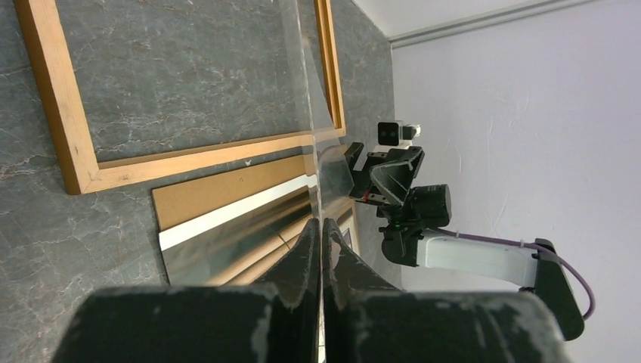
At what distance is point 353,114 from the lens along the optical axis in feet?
2.20

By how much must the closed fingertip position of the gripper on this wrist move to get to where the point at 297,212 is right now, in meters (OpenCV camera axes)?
(-0.039, 0.024, 0.326)

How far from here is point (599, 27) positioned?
0.73 m

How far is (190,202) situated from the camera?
0.32m

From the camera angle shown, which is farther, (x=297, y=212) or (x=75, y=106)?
(x=297, y=212)

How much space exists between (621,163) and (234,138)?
0.83m

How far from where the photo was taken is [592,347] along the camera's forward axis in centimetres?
74.9

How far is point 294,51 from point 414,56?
55.3 cm

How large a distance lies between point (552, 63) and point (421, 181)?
0.42 metres

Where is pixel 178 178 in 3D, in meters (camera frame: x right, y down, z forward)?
(-0.140, -0.004, 0.310)

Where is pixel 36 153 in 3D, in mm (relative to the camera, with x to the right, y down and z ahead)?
(-194, -19, 217)

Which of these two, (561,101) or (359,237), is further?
(561,101)

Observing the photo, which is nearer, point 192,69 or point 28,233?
point 28,233

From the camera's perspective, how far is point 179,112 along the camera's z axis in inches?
12.37

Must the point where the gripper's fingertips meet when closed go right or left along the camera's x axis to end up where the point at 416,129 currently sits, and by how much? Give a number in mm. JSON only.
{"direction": "right", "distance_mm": 157}

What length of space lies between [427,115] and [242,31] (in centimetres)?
64.7

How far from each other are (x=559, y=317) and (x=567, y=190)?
418 millimetres

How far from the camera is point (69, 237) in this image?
0.23 meters

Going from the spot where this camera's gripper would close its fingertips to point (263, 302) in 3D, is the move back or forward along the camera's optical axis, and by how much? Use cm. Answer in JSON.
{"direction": "back", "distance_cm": 11.5}

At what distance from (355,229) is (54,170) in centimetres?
50.7

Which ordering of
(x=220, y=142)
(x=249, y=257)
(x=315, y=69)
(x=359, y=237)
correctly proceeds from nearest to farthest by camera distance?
(x=220, y=142) → (x=249, y=257) → (x=315, y=69) → (x=359, y=237)

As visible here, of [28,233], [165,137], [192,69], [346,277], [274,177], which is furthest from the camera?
[274,177]

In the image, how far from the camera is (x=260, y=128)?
1.371ft

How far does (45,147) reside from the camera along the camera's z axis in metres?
0.22

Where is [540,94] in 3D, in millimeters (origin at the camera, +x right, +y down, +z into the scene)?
(522, -213, 785)

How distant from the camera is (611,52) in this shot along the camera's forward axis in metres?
0.72

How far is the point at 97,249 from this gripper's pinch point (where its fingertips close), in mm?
201
